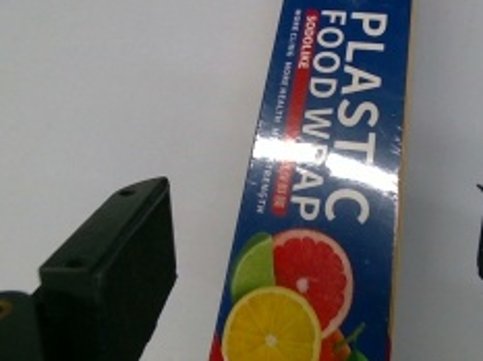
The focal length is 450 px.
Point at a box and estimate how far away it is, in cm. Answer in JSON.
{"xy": [301, 347], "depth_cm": 13.0}
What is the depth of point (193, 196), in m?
0.208
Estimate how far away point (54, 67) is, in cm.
24.2
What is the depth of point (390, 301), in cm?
13.2
